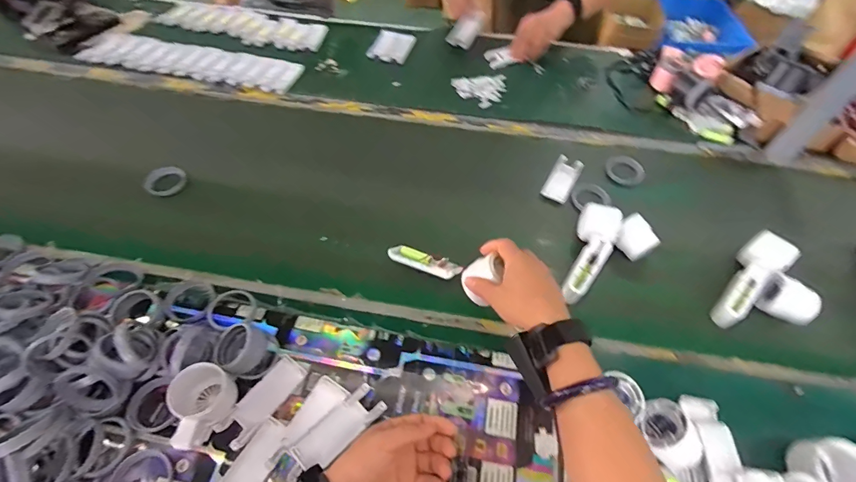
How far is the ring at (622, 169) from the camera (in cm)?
72.8
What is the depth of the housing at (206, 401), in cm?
45.5
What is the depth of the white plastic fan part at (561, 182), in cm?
71.4
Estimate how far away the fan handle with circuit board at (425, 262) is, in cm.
58.2
